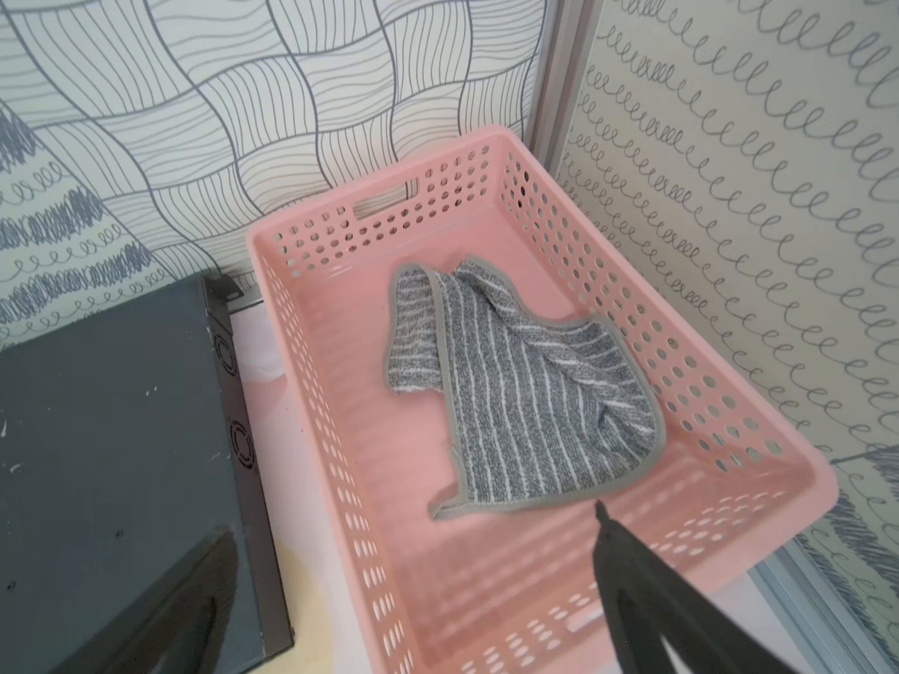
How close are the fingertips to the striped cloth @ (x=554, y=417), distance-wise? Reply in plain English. It measures 232 mm.
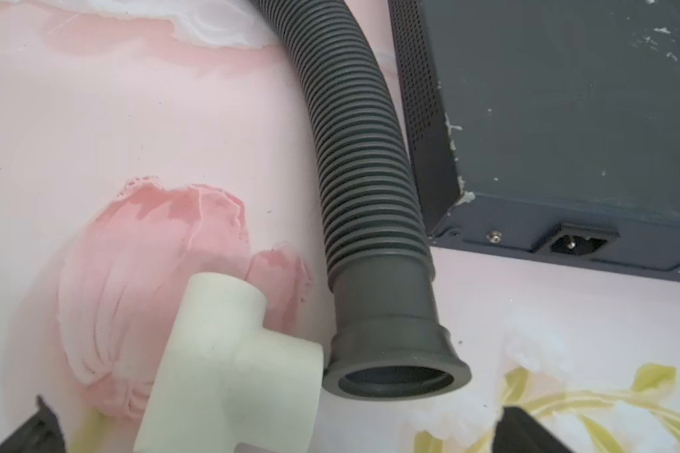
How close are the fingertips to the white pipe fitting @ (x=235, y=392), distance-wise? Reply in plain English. It measures 67 mm.
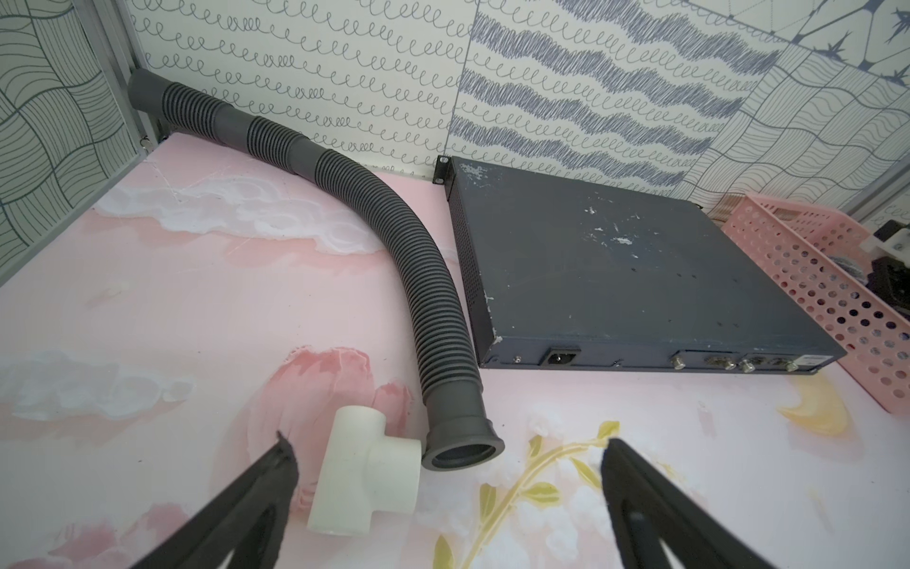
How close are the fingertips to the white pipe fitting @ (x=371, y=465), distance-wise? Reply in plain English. It measures 119 mm.
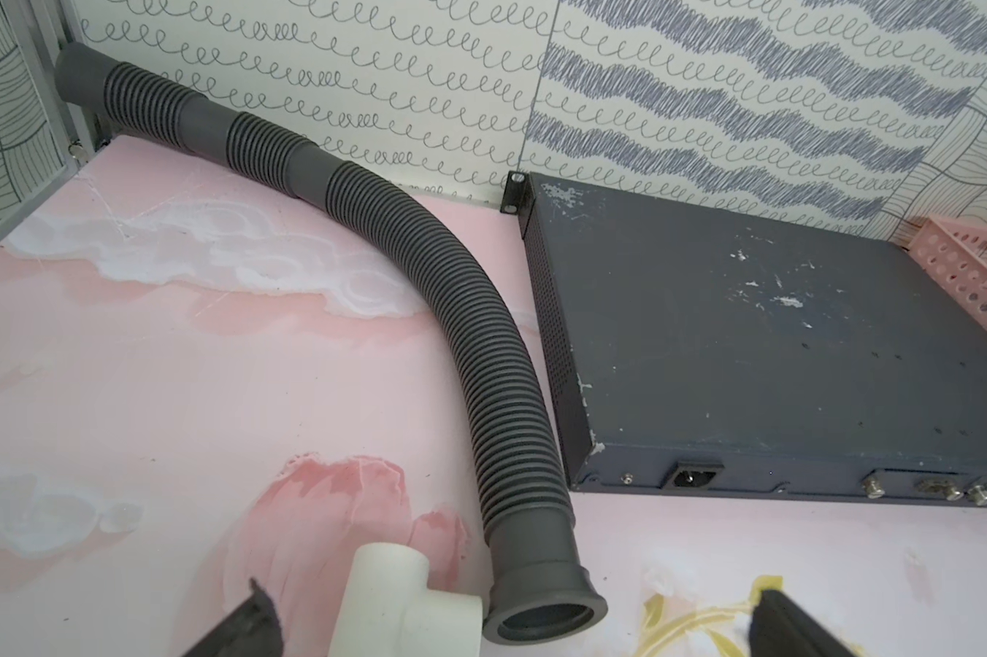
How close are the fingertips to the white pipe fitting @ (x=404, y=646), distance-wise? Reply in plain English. It measures 124 mm.
